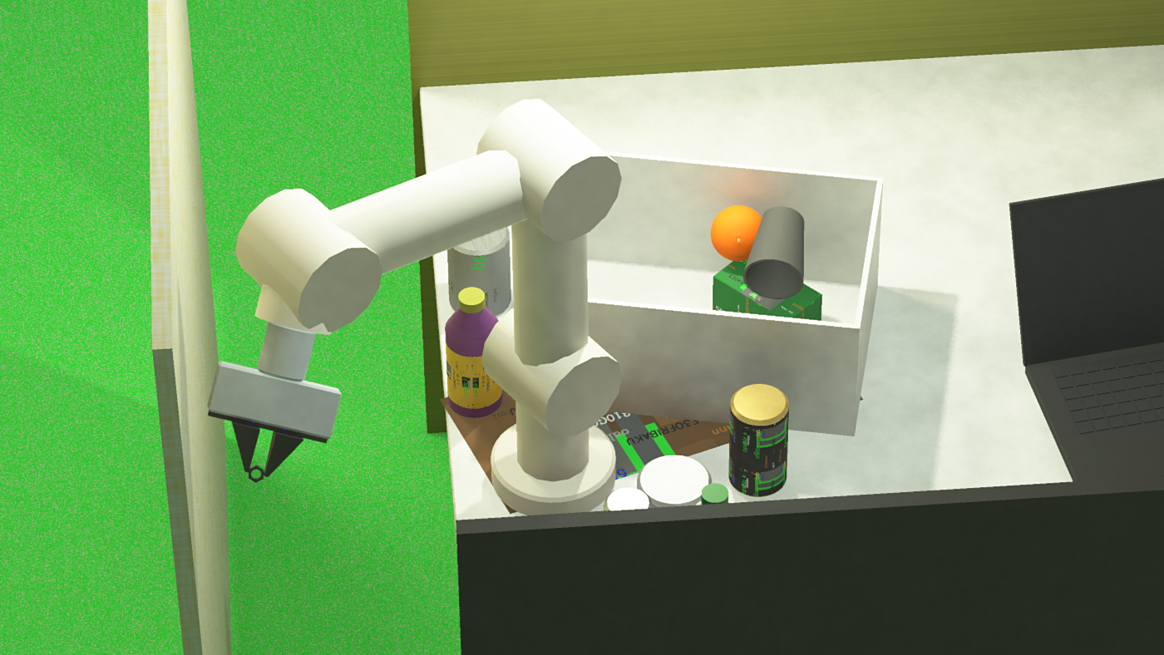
Question: What's the spatial distance between the bottle at column 466, row 357 and the point at column 315, row 141? Use m. Reply in plain English.
Answer: Looks like 1.41 m.

Question: Taking depth into account, what's the distance between the point at column 657, row 589 and the can at column 673, row 480? Use m. Reply in plain English.
Answer: About 0.45 m apart.

Question: I'd like the distance from the camera to the can at column 673, row 480. Use m. Reply in plain English.
Answer: 4.93 m.

Question: Depth-wise, which is further back, the bottle at column 466, row 357 or the point at column 315, row 141? Reply in plain English.
Answer: I think the point at column 315, row 141.

Question: Estimate the distance from the camera to the point at column 657, row 589. Use m. Reply in plain English.
Answer: Depth: 4.50 m.

Question: Do you think the point at column 621, row 329 or the point at column 441, row 491 is closer to the camera? Reply in plain English.
Answer: The point at column 621, row 329 is nearer.

Question: Find the distance between the point at column 697, row 361 and the point at column 501, row 273. Use m. Reply in plain English.
Answer: Estimated: 0.29 m.

Question: How far away does the point at column 620, row 149 sit from the point where this was shot? Use m. Reply in plain English.
Answer: That's 5.40 m.

